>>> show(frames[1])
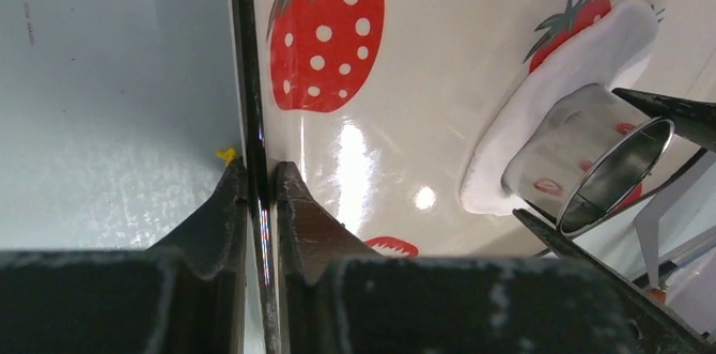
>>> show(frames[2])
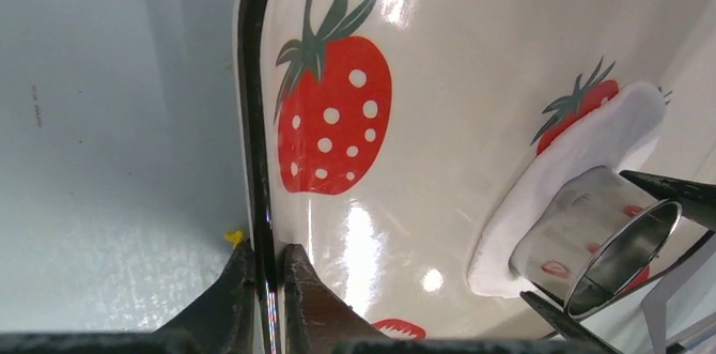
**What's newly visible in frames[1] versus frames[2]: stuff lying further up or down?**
Down

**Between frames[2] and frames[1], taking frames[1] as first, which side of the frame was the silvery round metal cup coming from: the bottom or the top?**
The top

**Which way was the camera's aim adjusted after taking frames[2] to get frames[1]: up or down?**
Down

